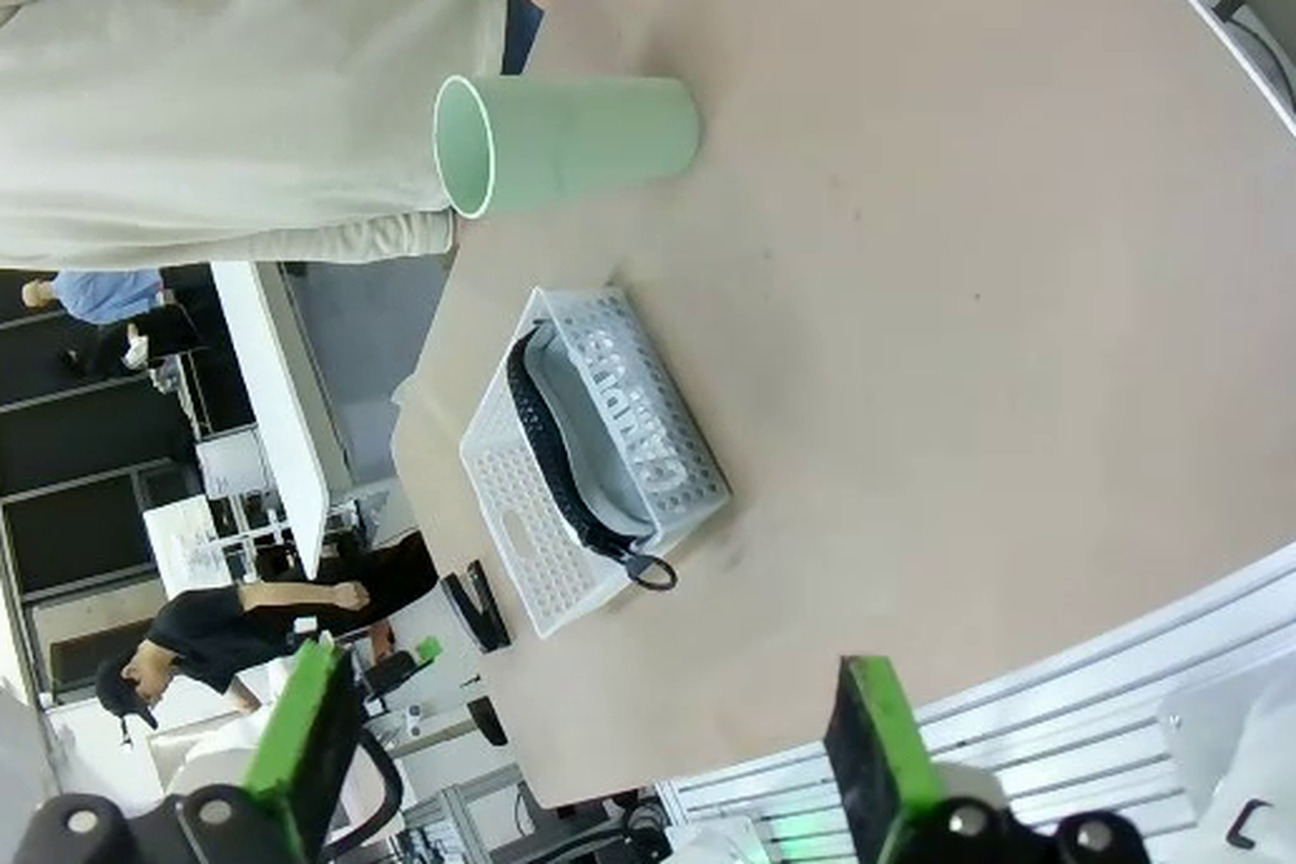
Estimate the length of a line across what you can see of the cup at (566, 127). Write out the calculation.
Physical span ≈ 6.8 cm
Edge pixels: (566, 79), (566, 197)
Apparent span = 197 - 79 = 118 px
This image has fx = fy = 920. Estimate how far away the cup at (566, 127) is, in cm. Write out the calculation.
Depth = focal length · physical span / apparent span = 920 · 6.8 / 118 = 53.0 cm
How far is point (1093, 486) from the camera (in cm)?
37.1
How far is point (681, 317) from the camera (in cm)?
61.4
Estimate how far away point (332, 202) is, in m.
0.83
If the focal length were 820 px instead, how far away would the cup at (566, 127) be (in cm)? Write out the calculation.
Depth = focal length · physical span / apparent span = 820 · 6.8 / 118 = 47.3 cm
